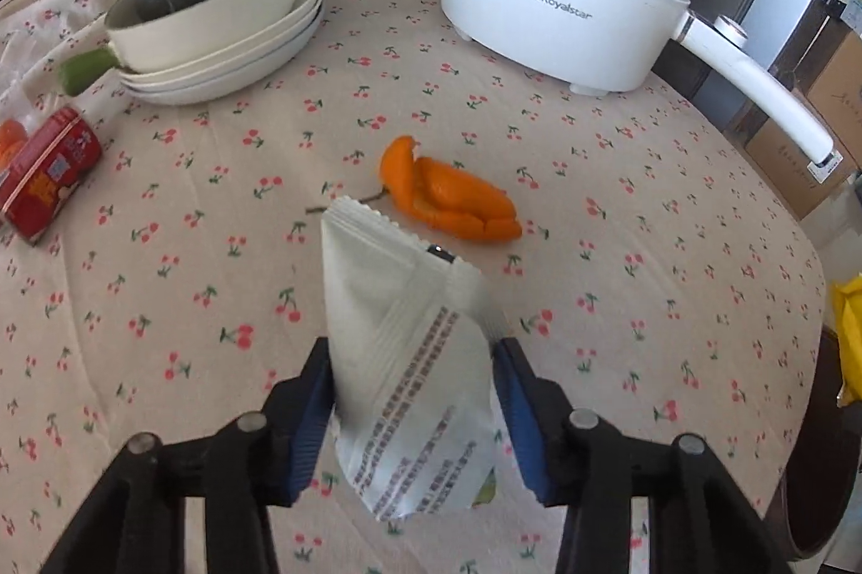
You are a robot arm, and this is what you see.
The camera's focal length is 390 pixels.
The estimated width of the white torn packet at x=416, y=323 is 1.7 in.
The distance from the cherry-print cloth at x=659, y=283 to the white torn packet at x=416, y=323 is 6.7 in.
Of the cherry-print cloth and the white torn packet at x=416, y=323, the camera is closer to the white torn packet.
